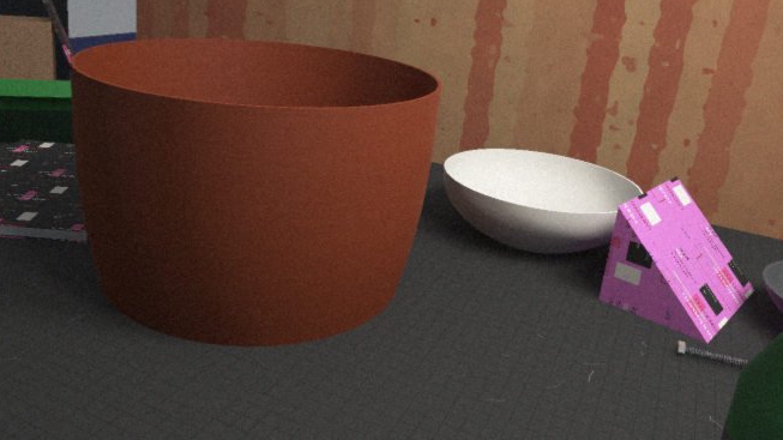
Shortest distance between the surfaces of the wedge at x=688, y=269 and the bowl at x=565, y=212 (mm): 11
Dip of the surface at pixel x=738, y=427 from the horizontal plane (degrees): 90
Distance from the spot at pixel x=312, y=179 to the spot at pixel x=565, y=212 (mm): 226
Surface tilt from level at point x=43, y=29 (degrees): 89
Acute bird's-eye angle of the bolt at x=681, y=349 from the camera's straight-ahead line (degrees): 75
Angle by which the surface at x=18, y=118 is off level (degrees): 90
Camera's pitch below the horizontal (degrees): 22
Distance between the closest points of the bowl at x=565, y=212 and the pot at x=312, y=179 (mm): 54
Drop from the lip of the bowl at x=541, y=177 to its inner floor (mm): 46
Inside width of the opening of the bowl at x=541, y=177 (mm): 158
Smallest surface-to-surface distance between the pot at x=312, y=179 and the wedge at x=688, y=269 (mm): 129
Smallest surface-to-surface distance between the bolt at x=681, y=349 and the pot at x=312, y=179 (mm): 171
